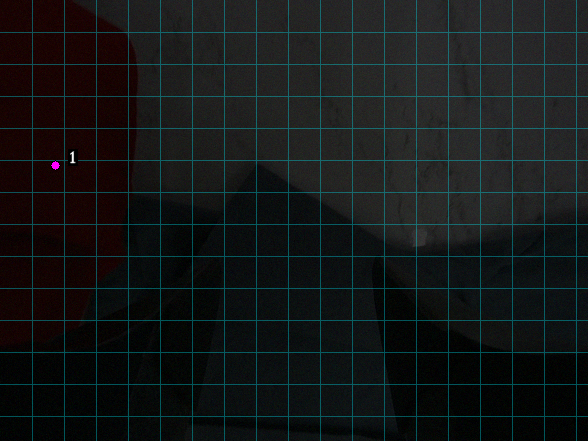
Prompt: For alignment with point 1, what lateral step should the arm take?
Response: Left: 0.071 m

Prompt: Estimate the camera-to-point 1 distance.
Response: 0.106 m

